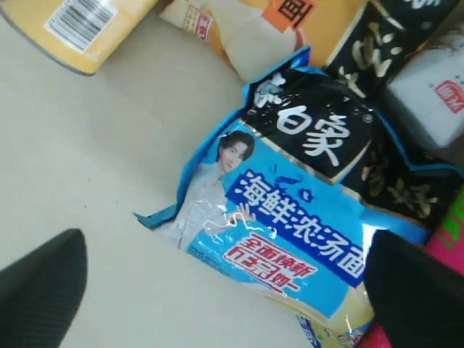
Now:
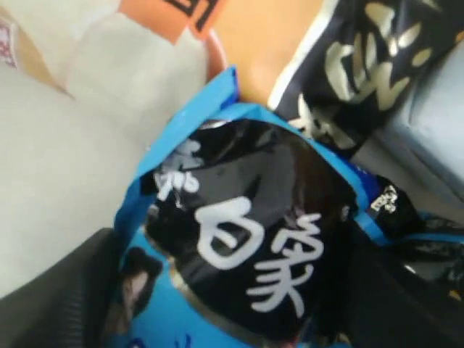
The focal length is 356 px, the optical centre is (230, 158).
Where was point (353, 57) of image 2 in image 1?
[364, 47]
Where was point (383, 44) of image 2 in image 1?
[376, 40]
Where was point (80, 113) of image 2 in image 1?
[216, 72]
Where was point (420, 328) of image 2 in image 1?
on the gripper
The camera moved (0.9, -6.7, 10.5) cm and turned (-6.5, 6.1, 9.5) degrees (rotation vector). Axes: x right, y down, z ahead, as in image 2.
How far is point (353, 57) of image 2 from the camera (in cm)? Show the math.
Match in image 1: (364, 47)
Lens distortion: small
With the camera's turn undone = (364, 47) rotated by (6.5, -6.1, -9.5) degrees = (304, -13)
Shift in y = -13 - 57 = -70 px
Pixels from centre = -13 - 158 = -171 px
Depth = (focal length * move down - pixels from centre * move ahead) / shift = (356 * (-6.7) - (-171) * 10.5) / (-70) = (-2385.2 - (-1795.5)) / (-70) = -589.7 / (-70) = 8.4 cm
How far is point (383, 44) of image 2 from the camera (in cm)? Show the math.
Match in image 1: (376, 40)
Lens distortion: small
With the camera's turn undone = (376, 40) rotated by (6.5, -6.1, -9.5) degrees = (315, -22)
Shift in x = 315 - 383 = -68 px
Pixels from centre = 315 - 230 = 85 px
Depth = (focal length * move right - pixels from centre * move ahead) / shift = (356 * 0.9 - 85 * 10.5) / (-68) = (320.4 - 892.5) / (-68) = -572.1 / (-68) = 8.4 cm
